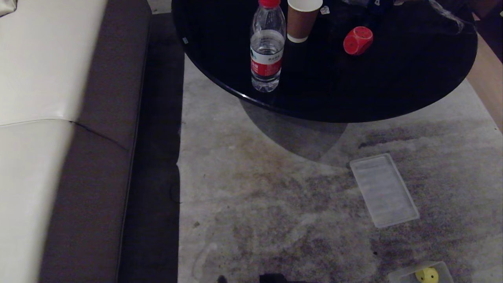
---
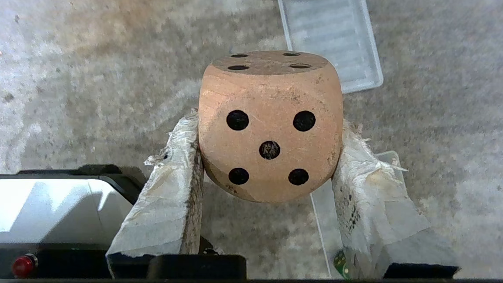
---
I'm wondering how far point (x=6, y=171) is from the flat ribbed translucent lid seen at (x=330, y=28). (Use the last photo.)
~829 mm
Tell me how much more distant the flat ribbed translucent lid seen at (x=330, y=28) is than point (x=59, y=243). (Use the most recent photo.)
~248 mm
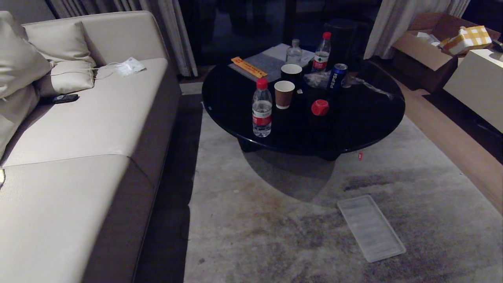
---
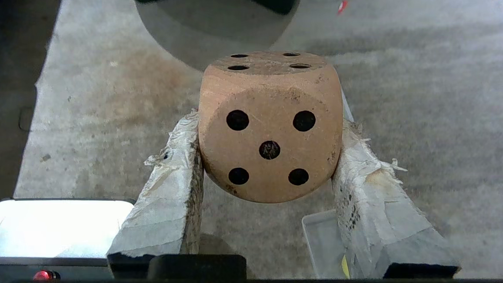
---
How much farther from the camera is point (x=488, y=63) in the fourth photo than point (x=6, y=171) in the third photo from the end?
201 mm
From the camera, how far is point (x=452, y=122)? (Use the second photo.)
~615 mm
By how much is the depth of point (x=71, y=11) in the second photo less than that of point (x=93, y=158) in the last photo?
112 mm
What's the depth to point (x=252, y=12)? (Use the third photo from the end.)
~634 mm
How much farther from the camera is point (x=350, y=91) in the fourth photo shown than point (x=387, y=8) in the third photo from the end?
188 mm
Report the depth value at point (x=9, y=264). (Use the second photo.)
~381 mm
